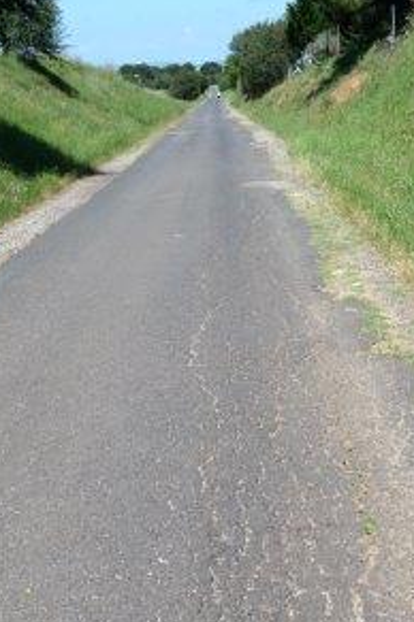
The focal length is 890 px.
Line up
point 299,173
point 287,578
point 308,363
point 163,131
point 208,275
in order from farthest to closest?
1. point 163,131
2. point 299,173
3. point 208,275
4. point 308,363
5. point 287,578

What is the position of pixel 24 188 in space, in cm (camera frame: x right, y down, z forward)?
(-349, -232, 1732)

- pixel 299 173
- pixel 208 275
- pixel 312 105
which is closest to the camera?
pixel 208 275

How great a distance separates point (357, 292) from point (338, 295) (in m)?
0.19

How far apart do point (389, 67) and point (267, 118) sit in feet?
70.6

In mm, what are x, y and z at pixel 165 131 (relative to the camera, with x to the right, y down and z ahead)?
(-2227, -9553, 48708)

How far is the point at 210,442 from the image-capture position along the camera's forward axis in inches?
203

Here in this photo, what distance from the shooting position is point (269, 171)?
20934 mm

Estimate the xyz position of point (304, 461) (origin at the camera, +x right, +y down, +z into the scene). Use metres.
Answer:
(0.53, 0.82, 4.83)

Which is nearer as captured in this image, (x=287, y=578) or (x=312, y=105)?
(x=287, y=578)

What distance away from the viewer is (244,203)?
15537 millimetres

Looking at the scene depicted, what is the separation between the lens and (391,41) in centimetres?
2956

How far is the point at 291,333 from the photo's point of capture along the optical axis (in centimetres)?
730

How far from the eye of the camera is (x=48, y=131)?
87.1 feet

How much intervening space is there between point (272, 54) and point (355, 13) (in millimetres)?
46721

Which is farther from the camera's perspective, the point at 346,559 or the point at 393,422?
the point at 393,422

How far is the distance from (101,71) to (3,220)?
4844 cm

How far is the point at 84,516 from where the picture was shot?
4.31 metres

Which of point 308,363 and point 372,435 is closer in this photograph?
point 372,435

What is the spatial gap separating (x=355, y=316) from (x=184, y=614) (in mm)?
4624

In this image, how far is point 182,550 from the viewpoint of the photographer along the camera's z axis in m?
3.95

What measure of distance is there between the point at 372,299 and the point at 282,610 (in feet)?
16.8

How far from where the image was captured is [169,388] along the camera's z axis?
6.09 meters
